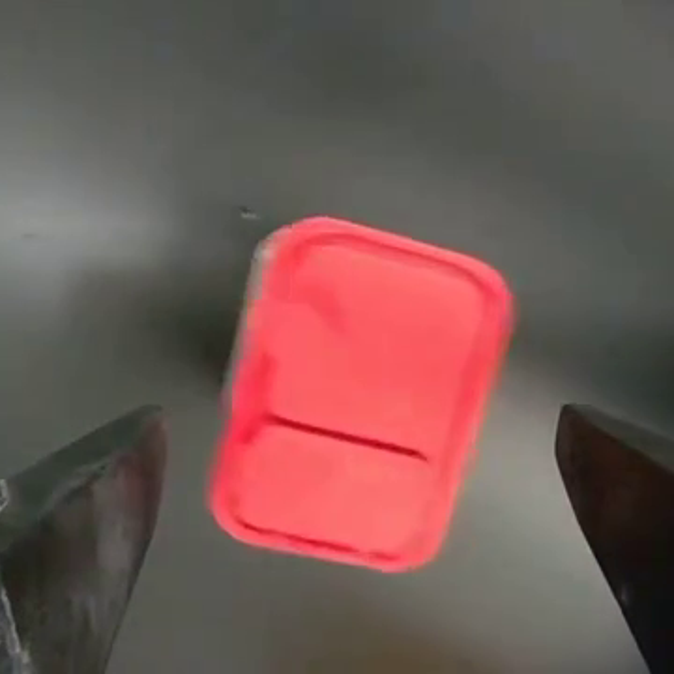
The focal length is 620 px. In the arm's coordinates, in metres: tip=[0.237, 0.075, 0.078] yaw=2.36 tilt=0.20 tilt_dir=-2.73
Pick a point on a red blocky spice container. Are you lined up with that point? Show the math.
Red blocky spice container: pixel (379, 319)
Spot straight below the gripper: (368, 421)
Offset right in the image ≈ 0.001 m
Offset up in the image ≈ 0.020 m
Image right, in the arm's axes = (cos(yaw), sin(yaw)) = (cos(2.36), sin(2.36)) = (-0.710, 0.704)
Image up, in the arm's axes = (-sin(yaw), cos(yaw)) = (-0.704, -0.710)
Move = offset right × image right + offset up × image up = 0.001 × (-0.710, 0.704) + 0.020 × (-0.704, -0.710) = (-0.015, -0.013) m
New position = tip + move = (0.237, 0.075) + (-0.015, -0.013) = (0.222, 0.062) m
Length of the move = √((-0.015)² + (-0.013)²) = 0.01985 m
Lined up (within 0.02 m)? 0.01985 < 0.02, so yes
